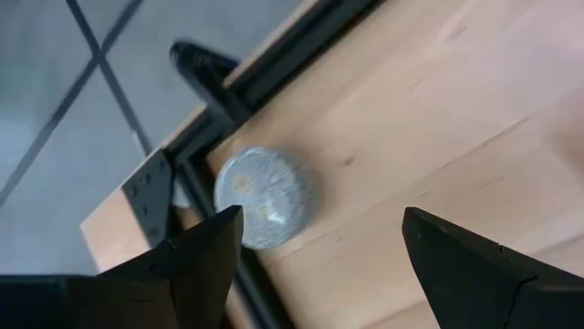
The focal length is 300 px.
The camera is separated from the spot at x=442, y=211 by 16.9 centimetres.
The distance from the camera to the spot at x=211, y=242 is 7.7 centimetres.
The scene depth at the spot at x=333, y=97 is 19.1 centimetres.
The picture puts the spot at x=218, y=294 at a depth of 8.3 centimetres.
The camera's distance to the spot at x=217, y=70 comes out to 21.5 centimetres.
In this image, the depth of the spot at x=508, y=35 is roughly 14.9 centimetres.
In camera coordinates, the spot at x=279, y=58 has a depth of 19.0 centimetres.
